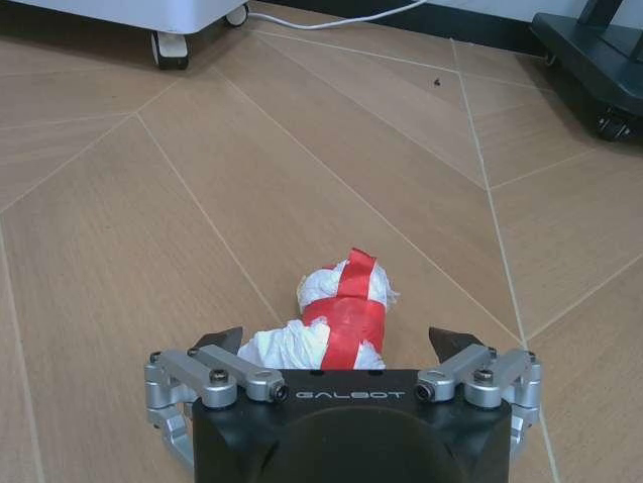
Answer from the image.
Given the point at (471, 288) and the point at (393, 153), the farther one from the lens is the point at (393, 153).
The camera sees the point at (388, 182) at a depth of 416 mm.
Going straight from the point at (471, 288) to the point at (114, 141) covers 368 mm.
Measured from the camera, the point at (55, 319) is 243 mm away.
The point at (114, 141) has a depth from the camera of 397 mm.
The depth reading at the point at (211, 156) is 404 mm.
